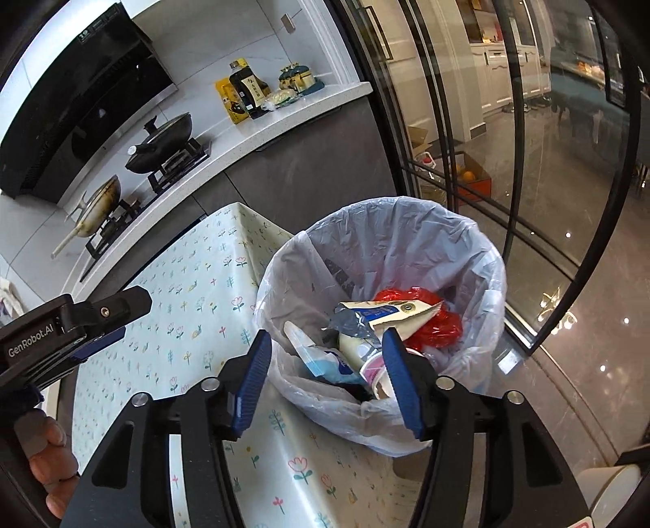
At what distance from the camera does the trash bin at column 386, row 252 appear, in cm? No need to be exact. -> about 37 centimetres
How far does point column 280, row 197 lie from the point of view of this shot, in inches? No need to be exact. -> about 30 inches
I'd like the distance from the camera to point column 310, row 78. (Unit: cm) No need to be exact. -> about 75 centimetres
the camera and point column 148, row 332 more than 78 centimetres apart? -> no
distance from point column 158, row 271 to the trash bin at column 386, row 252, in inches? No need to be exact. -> about 18 inches
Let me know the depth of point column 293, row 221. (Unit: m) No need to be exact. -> about 0.84 metres
